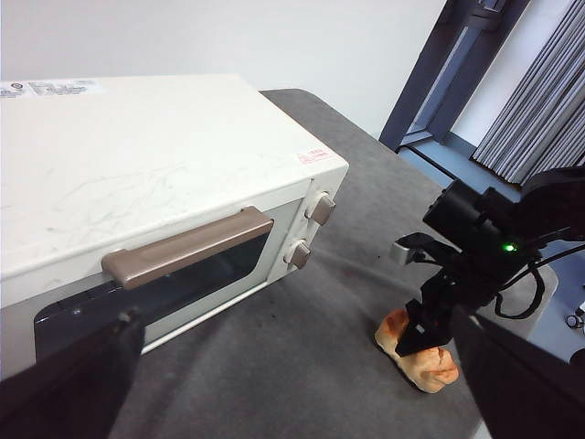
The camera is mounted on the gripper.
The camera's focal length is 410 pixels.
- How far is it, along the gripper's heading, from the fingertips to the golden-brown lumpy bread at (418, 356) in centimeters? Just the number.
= 30.3
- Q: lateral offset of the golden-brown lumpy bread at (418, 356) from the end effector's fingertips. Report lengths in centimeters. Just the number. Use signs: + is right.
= +14.0
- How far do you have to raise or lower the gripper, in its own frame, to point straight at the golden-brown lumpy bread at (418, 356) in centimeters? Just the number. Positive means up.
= -25.5
